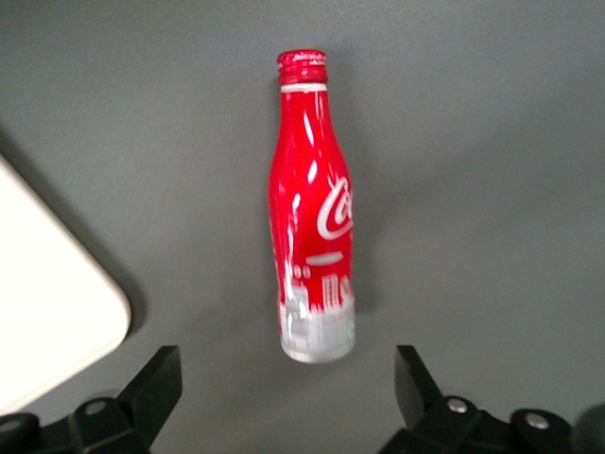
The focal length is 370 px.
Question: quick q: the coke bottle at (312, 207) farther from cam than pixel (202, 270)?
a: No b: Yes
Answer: a

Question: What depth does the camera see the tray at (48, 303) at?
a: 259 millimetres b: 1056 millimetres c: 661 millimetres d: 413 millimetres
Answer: a

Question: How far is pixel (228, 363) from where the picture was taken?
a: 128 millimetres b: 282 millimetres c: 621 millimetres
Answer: b

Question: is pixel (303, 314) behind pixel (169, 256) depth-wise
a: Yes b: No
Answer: b

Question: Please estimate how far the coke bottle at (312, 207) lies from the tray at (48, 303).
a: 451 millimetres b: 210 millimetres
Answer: b

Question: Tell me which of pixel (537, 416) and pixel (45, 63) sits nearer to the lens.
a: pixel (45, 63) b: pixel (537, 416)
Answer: b

